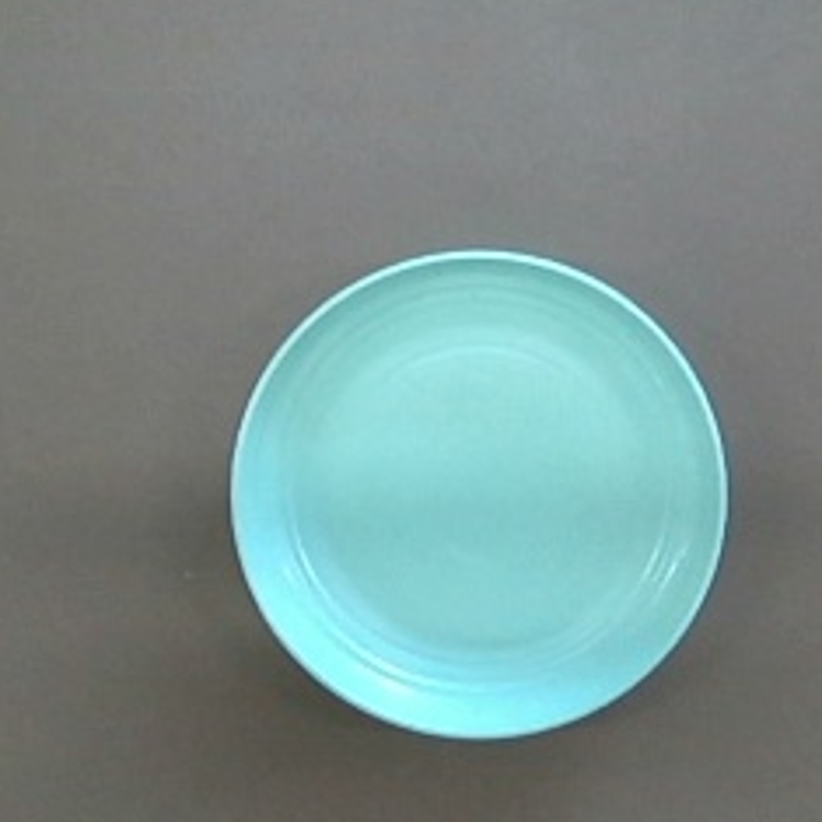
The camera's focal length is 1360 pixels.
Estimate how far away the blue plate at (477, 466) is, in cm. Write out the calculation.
True size ≈ 19.6 cm
Edges: (306, 667), (650, 323)
Apparent size = √((650 − 306)² + (667 − 323)²) = 486 px
Depth = focal length × true size ÷ apparent size = 1360 × 19.6 ÷ 486 = 54.8 cm
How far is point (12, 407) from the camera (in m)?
0.564
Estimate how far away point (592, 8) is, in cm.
54.6
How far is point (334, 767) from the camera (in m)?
0.577
